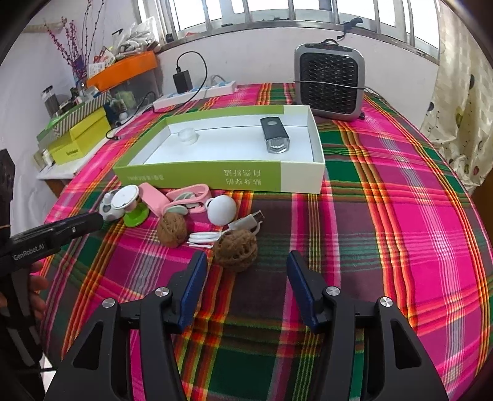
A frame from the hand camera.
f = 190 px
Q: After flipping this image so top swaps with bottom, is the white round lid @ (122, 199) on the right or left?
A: left
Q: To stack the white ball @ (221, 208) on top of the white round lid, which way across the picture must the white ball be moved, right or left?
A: left
